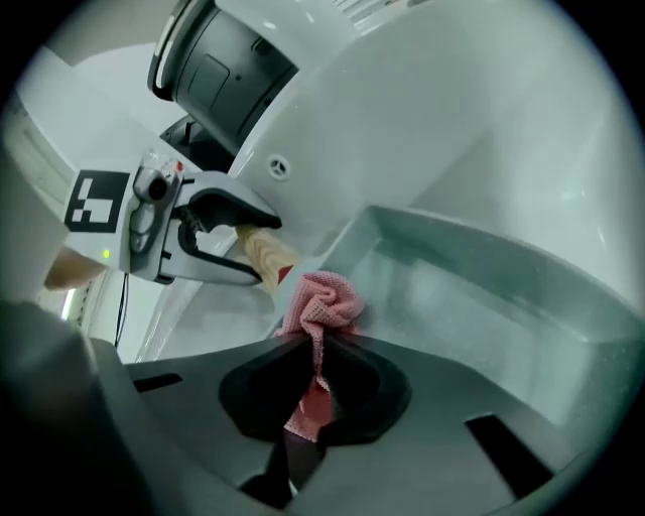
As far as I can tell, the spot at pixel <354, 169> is 4.4 in from the camera.
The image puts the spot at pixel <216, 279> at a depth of 4.7 in.
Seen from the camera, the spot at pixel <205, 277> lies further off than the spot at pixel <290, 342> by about 1.2 in.
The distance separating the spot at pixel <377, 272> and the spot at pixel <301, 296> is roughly 2.4 in.
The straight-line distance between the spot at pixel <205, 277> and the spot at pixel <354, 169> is 6.2 in.
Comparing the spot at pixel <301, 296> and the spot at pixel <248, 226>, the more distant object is the spot at pixel <248, 226>.
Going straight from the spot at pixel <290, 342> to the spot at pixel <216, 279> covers 3.5 in.
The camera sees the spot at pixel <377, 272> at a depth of 4.5 in.
